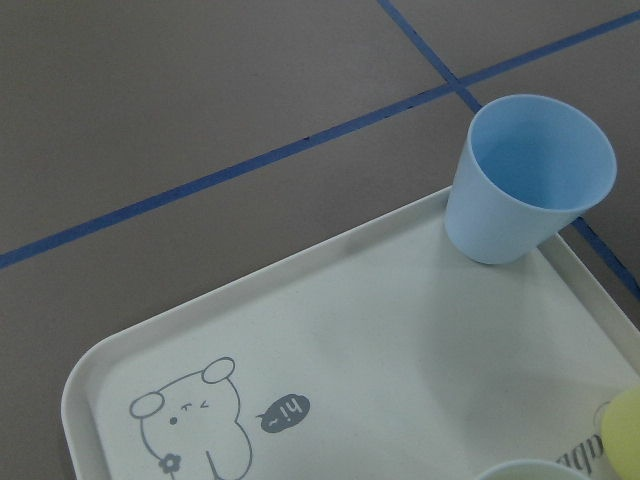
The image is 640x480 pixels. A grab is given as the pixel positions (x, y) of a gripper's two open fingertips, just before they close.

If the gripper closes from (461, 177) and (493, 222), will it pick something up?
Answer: No

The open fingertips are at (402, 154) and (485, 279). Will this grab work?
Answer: No

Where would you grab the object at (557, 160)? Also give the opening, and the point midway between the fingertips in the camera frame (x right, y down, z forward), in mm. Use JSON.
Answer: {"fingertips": [[449, 141], [593, 226]], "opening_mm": 90, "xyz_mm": [111, -34, 260]}

